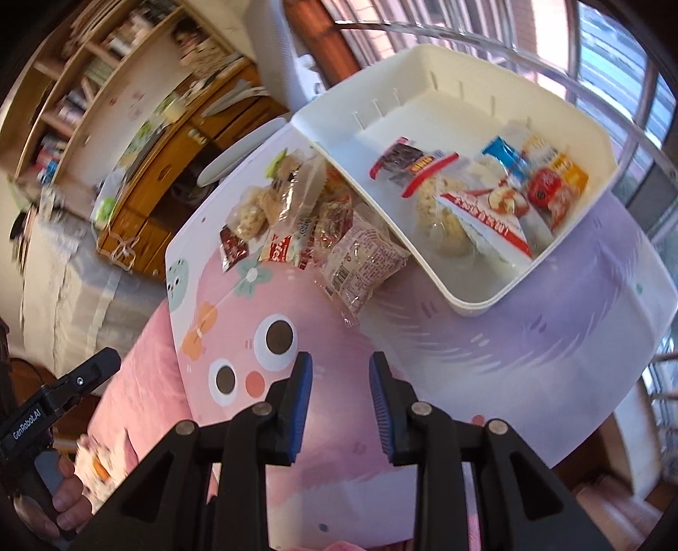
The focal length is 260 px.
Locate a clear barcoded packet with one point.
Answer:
(360, 263)

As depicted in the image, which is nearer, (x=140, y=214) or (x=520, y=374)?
(x=520, y=374)

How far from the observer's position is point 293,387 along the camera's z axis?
0.310ft

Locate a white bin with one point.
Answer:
(544, 109)

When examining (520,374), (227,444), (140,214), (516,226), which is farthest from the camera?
(140,214)

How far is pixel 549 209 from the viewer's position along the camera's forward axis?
176mm

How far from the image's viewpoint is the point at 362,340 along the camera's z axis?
0.839ft

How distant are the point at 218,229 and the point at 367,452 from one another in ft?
1.38

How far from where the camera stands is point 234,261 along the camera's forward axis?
0.37 m

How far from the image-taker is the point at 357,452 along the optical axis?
8.85 inches

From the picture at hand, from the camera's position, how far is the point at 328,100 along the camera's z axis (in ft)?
0.91

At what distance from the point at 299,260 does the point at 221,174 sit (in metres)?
0.34

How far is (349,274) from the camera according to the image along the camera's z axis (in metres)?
0.24

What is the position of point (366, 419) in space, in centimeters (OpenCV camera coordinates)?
(2.6, 12.5, 23.2)

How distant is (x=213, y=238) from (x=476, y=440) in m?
0.47

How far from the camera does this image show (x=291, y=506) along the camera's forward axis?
0.765 ft

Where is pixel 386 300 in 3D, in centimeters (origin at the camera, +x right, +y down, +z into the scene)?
(4.6, 0.9, 25.6)

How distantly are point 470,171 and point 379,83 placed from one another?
0.613 ft

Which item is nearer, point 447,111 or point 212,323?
point 447,111
